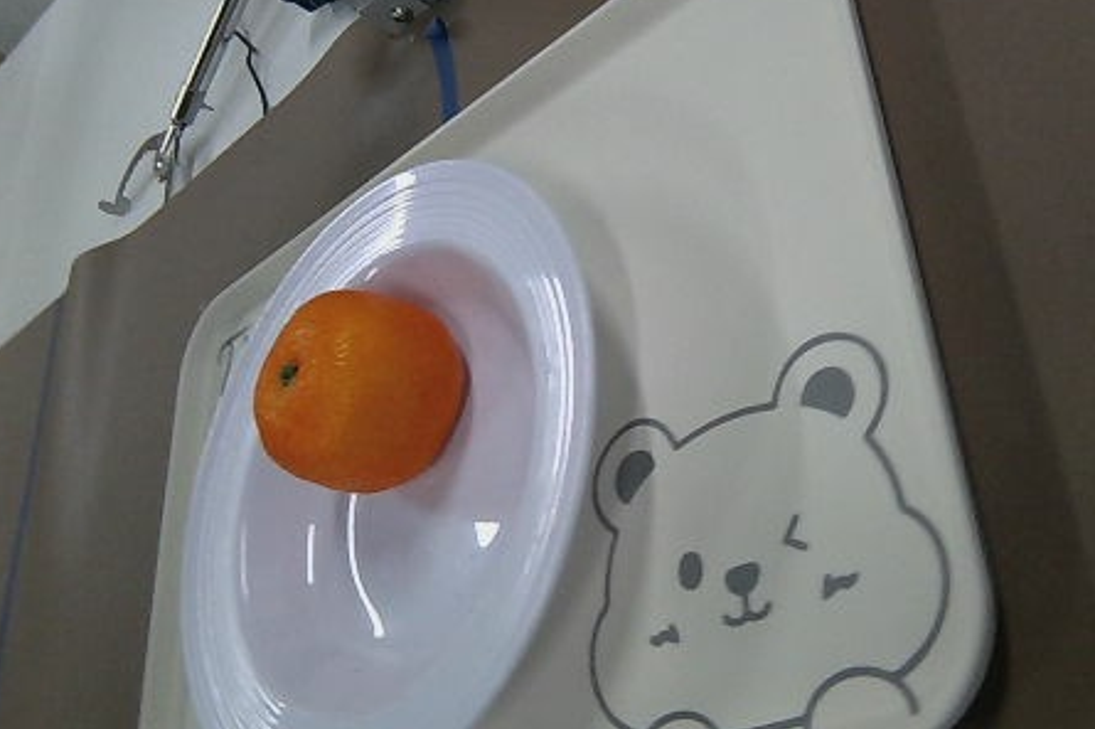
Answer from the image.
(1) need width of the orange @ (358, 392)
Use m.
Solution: About 0.069 m.
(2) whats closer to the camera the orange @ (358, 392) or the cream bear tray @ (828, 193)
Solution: The cream bear tray.
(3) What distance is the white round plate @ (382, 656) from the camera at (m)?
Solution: About 0.402 m.
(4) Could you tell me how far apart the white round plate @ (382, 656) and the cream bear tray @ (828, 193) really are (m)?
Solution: About 0.224 m.
